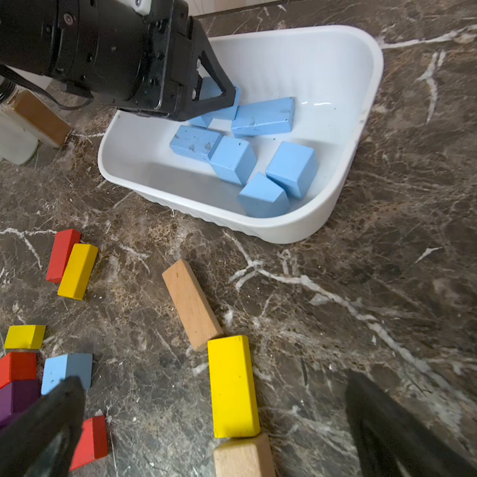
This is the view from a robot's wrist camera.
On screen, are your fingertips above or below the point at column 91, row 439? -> The fingertips appear above the point at column 91, row 439 in the camera image.
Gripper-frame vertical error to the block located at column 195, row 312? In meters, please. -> The TCP, moving up or down in the gripper's frame to center on the block located at column 195, row 312, needs to go 0.067 meters down.
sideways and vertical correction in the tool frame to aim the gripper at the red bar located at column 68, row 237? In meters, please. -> The gripper should go 0.184 meters left and 0.062 meters down.
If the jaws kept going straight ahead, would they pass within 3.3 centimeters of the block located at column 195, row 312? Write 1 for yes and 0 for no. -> 0
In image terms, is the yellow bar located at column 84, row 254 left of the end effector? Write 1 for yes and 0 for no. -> 1
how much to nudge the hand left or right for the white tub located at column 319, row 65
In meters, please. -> That's 0.090 meters right.
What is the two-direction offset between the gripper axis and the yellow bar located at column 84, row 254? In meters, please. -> You'd move 0.153 meters left and 0.069 meters down.
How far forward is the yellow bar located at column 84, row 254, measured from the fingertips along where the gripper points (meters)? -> 0.207 meters or so.
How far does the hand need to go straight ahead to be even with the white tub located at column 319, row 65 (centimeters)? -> Approximately 20.6 centimeters.
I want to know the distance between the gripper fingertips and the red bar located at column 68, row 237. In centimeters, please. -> approx 30.5 centimeters
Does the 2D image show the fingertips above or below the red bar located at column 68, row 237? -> The fingertips appear below the red bar located at column 68, row 237 in the 2D image.
